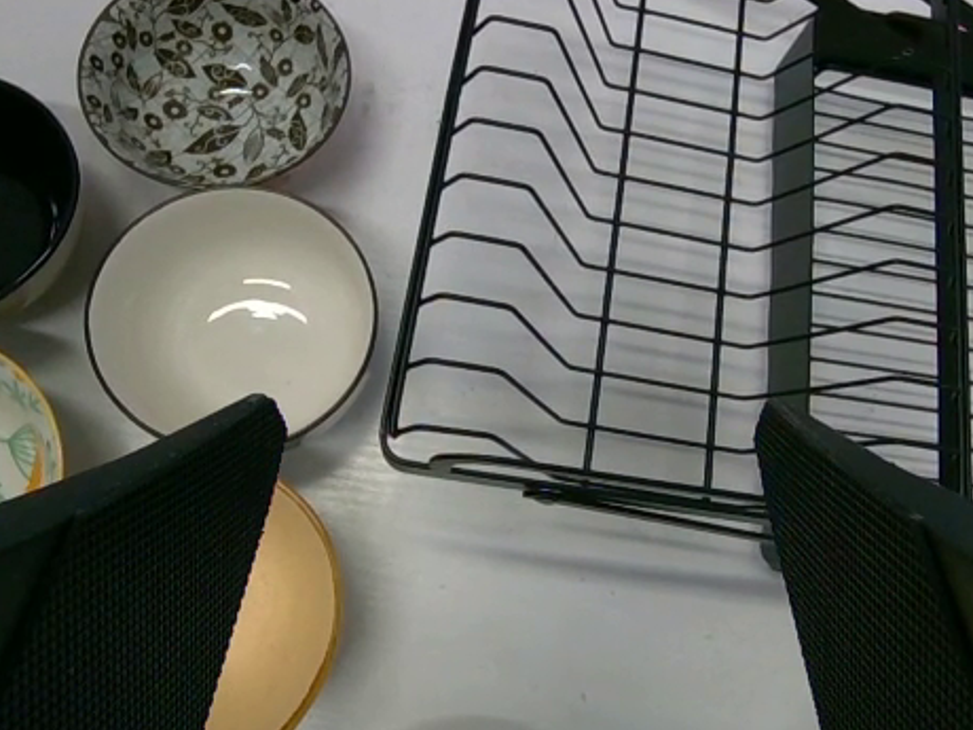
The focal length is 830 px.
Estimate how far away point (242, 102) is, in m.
0.420
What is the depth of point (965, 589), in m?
0.076
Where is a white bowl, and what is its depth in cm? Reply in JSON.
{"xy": [235, 290], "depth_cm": 39.0}
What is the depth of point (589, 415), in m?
0.407
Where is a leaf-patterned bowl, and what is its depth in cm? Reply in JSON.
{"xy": [216, 66], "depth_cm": 41.7}
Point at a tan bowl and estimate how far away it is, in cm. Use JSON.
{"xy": [282, 650], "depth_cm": 33.7}
